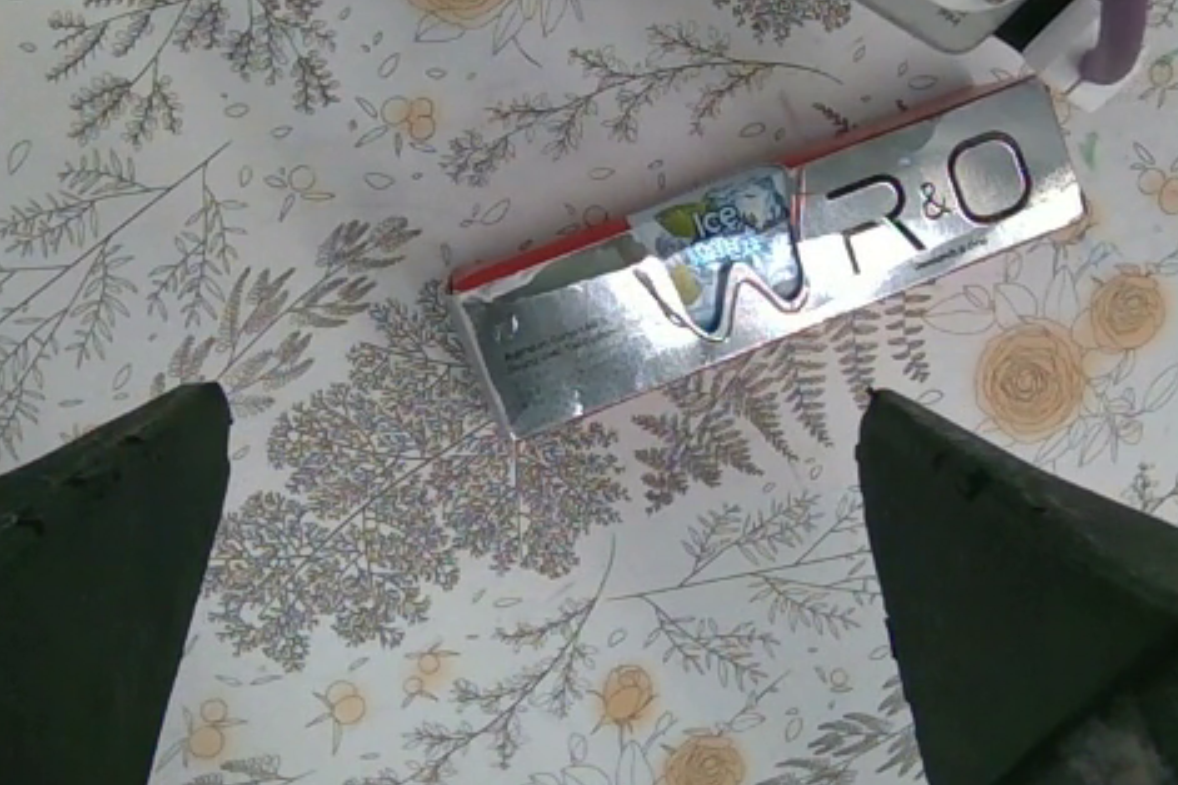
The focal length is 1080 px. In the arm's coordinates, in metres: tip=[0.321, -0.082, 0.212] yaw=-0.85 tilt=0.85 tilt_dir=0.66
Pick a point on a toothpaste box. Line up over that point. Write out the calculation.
Toothpaste box: pixel (601, 316)
Going straight down, the gripper lands at: (499, 325)
Gap right in the picture ≈ 0.030 m
Gap up in the picture ≈ 0.002 m
Picture right, in the arm's axes = (cos(yaw), sin(yaw)) = (cos(-0.85), sin(-0.85)) = (0.660, -0.751)
Picture up, in the arm's axes = (-sin(yaw), cos(yaw)) = (0.751, 0.660)
Move = gap right × picture right + gap up × picture up = 0.030 × (0.660, -0.751) + 0.002 × (0.751, 0.660) = (0.021, -0.021) m
Target = tip + move = (0.321, -0.082) + (0.021, -0.021) = (0.342, -0.103) m
Length of the move = √(0.021² + (-0.021)²) = 0.030 m
Lined up already (within 0.02 m)? 0.030 ≥ 0.02, so no
